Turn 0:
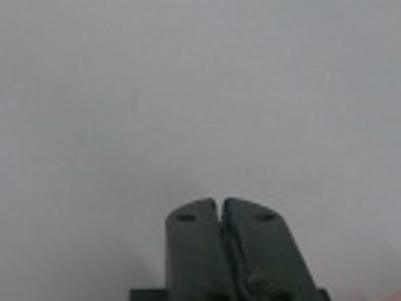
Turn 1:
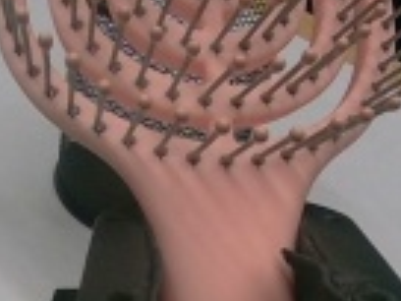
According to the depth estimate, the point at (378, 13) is 10cm from the camera.
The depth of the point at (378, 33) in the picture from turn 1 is 10cm.
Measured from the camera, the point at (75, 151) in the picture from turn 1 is 27cm away.
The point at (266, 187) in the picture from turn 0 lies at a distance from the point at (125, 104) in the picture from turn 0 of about 3cm.
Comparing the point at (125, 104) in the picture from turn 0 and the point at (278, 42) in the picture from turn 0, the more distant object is the point at (278, 42) in the picture from turn 0.
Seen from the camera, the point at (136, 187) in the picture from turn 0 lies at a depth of 12cm.
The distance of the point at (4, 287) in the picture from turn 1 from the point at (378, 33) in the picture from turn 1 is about 18cm.
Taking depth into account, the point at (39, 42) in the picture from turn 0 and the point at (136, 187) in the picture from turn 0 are 4cm apart.
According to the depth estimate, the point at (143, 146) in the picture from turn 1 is 9cm from the camera.
